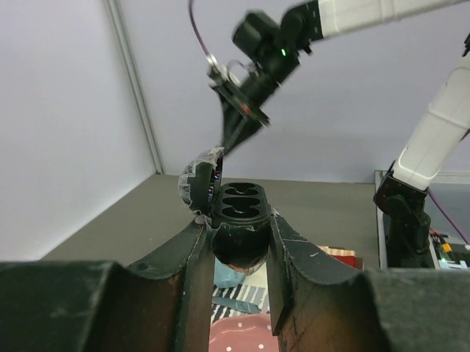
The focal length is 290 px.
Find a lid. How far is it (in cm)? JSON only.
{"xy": [200, 180], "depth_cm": 10.5}
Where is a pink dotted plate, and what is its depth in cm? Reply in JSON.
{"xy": [245, 333], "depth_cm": 40.2}
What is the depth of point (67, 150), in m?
0.744
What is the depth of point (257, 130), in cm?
51.5
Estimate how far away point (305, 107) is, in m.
0.781
